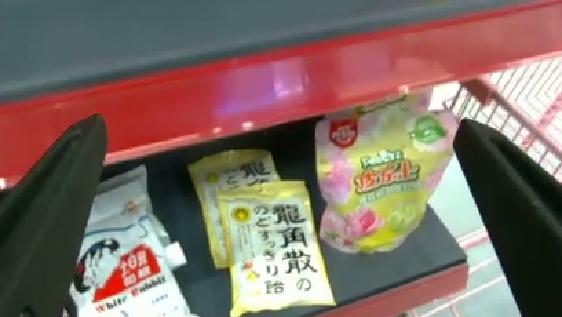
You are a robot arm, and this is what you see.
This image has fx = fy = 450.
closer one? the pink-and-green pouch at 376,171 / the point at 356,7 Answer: the point at 356,7
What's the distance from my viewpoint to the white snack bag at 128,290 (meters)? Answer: 0.540 m
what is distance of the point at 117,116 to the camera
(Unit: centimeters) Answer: 22.6 cm
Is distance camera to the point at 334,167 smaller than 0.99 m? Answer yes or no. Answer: yes
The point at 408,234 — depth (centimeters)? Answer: 65.6 cm
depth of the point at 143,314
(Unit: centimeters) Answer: 53.2 cm
